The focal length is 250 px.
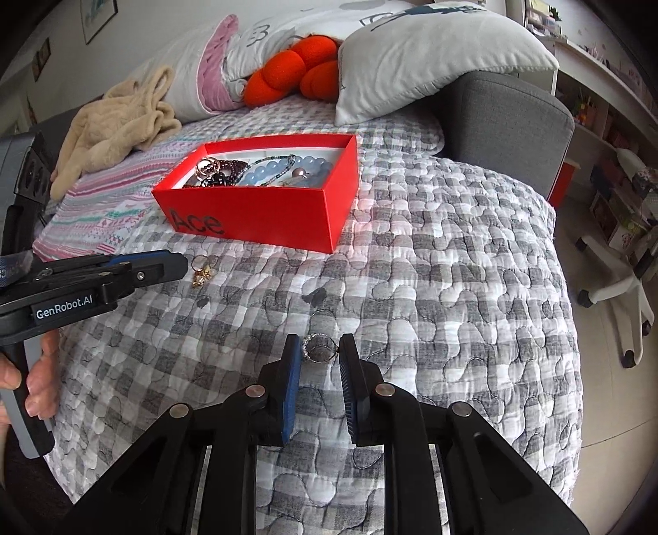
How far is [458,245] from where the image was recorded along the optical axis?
18.0 cm

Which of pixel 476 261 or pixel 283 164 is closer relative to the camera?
pixel 476 261

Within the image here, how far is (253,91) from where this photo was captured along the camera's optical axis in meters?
0.58

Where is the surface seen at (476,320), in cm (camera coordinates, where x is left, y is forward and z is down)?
(-10.1, 14.1, 2.8)

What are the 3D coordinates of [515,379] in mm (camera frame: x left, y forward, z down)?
(-120, 112, 63)

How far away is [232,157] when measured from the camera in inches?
9.53

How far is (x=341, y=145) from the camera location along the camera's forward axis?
0.20m

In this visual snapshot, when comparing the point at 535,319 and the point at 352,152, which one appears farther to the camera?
the point at 352,152

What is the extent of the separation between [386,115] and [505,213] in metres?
0.34

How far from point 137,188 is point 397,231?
0.59 metres

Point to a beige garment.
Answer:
[119, 119]

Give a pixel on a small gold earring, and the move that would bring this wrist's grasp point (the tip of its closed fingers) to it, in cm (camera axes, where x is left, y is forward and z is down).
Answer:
(202, 275), offset (9.9, 6.1, -3.8)

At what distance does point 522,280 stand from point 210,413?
21.7 cm

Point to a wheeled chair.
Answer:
(617, 288)

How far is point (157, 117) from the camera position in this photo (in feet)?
1.79

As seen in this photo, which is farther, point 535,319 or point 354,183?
point 354,183

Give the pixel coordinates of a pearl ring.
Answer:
(318,350)

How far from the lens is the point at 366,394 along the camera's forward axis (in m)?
0.07

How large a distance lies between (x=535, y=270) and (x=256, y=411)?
22.2cm

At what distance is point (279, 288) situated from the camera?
176mm

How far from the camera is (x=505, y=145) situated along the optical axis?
24.8cm
